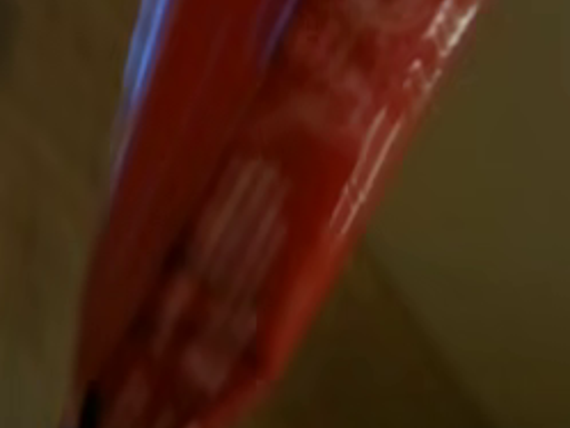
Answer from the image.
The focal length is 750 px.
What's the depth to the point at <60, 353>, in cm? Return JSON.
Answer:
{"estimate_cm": 27.4}
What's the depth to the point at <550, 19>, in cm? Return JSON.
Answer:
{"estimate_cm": 28.9}
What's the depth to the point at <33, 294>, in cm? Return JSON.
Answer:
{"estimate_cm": 26.3}
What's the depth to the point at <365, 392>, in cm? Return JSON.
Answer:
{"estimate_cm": 47.3}
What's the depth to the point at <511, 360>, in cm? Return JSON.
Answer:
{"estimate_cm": 54.1}
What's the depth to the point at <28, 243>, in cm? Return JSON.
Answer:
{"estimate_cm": 26.2}
